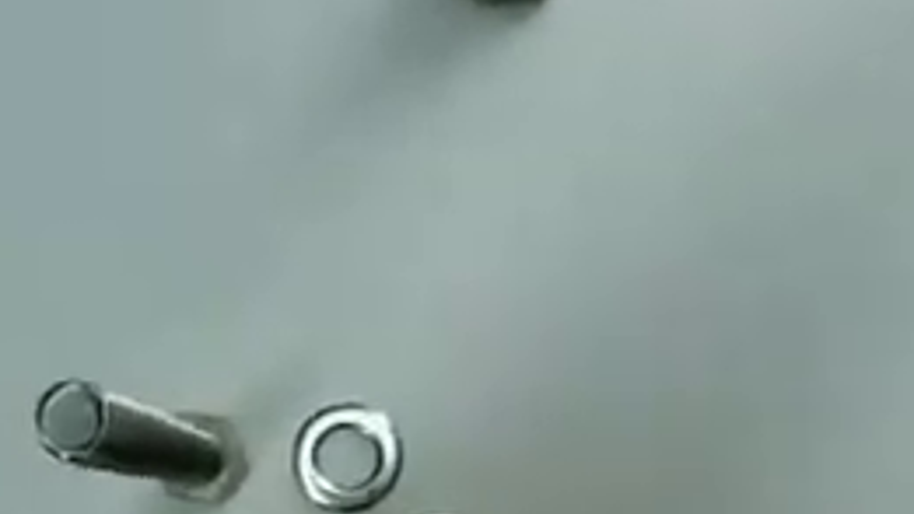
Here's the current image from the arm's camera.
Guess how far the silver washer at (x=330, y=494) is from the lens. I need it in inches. 5.0 in
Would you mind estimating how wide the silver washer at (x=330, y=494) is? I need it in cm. 1.8 cm
